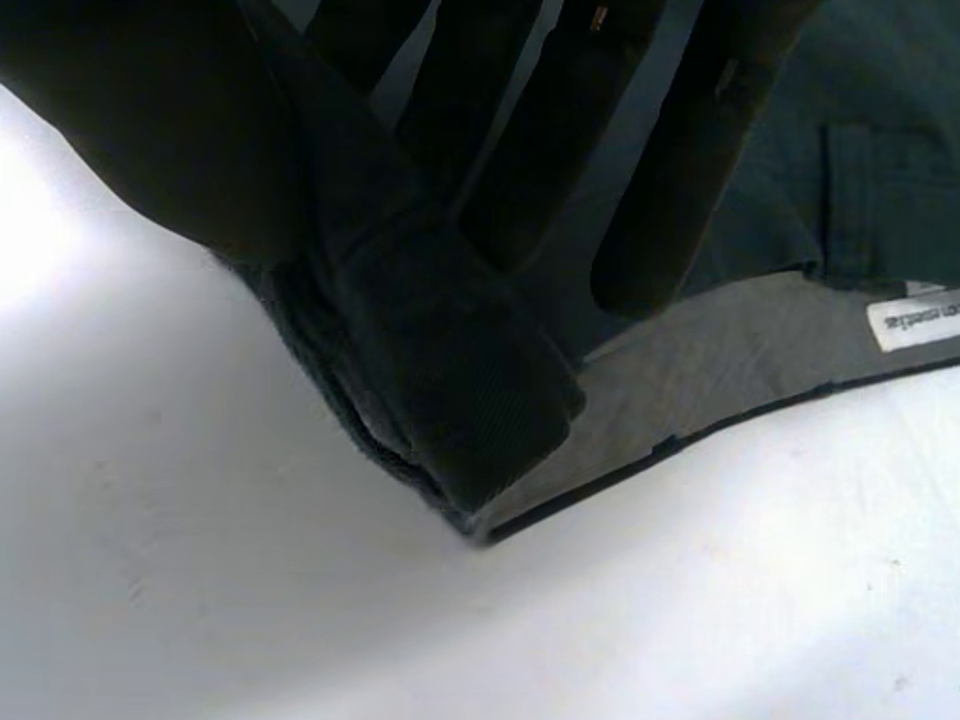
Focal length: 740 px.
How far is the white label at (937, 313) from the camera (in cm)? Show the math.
True span ≈ 1.7 cm
Opposite edges: (934, 294), (943, 338)
Apparent span = sqrt((943 - 934)^2 + (338 - 294)^2) = 45 px
Distance = focal length * true span / apparent span = 740 * 1.7 / 45 = 28.0 cm
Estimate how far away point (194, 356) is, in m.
0.175
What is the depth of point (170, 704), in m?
0.155
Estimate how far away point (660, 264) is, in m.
0.126
